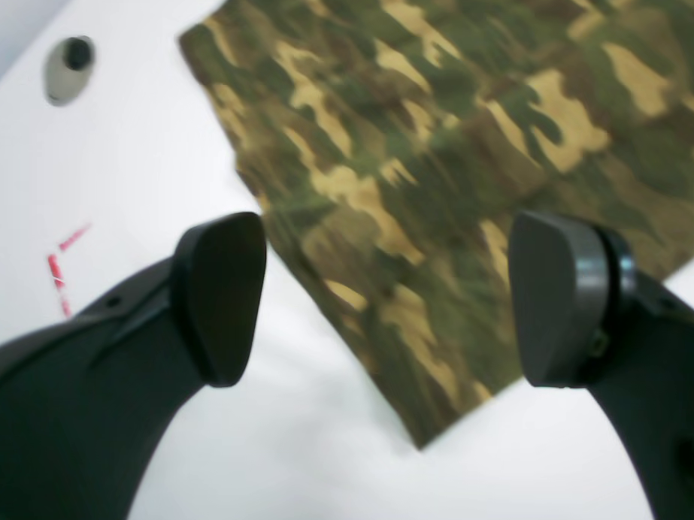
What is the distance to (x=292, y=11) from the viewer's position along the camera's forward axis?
279mm

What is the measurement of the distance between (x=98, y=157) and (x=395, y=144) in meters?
0.264

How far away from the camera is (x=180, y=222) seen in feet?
0.986

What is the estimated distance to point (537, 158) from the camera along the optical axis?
175 mm

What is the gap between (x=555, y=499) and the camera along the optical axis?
6.51 inches

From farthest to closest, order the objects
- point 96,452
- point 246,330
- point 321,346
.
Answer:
point 321,346, point 246,330, point 96,452

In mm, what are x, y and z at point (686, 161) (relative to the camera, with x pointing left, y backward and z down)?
(-144, -156, -42)

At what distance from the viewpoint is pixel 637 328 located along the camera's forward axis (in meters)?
0.065

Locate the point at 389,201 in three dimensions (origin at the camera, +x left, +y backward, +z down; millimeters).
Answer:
(-22, -207, -30)

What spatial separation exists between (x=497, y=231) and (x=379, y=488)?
0.142 m

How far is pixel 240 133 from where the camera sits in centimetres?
28.3

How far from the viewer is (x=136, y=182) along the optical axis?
330 mm

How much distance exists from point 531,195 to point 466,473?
0.135 meters

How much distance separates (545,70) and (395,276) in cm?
12.1

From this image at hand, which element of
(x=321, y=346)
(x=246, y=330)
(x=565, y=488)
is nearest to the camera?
(x=246, y=330)

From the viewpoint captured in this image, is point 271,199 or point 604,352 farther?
point 271,199

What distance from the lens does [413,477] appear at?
0.196m

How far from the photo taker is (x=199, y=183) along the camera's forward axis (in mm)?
297

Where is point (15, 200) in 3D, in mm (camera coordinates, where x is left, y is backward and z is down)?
(302, -413, -55)

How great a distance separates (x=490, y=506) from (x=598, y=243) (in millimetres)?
160

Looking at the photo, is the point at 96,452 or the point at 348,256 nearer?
the point at 96,452

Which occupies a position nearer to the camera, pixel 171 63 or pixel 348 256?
pixel 348 256

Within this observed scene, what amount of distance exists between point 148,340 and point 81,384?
12 mm
